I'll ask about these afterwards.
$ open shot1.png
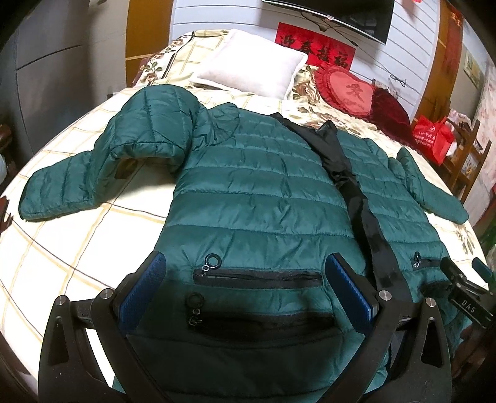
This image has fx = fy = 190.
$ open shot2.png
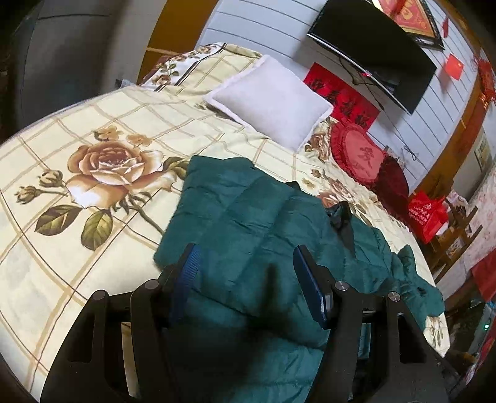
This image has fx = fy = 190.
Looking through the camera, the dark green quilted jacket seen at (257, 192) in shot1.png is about 21.1 centimetres away.
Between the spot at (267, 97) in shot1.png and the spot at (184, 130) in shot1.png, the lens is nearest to the spot at (184, 130) in shot1.png.
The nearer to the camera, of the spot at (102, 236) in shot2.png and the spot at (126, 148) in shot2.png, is the spot at (102, 236) in shot2.png.
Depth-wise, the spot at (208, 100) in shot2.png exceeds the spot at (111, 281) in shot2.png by 44.6 centimetres.
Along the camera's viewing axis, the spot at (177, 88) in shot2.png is 60.6 centimetres out.
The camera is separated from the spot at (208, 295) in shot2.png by 14.7 centimetres.
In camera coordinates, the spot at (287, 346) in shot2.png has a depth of 13.2 centimetres.
